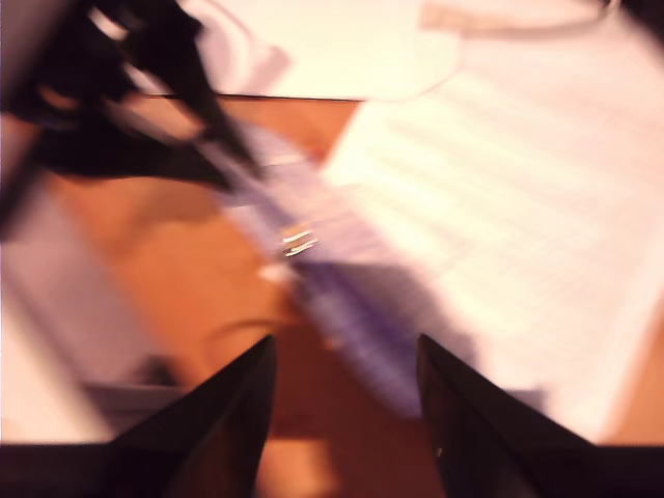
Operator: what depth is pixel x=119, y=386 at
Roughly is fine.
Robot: 302 mm
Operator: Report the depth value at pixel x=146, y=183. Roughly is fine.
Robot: 328 mm
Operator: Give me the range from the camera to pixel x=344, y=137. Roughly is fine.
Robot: 308 mm
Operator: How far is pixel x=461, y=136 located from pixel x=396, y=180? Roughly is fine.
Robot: 48 mm
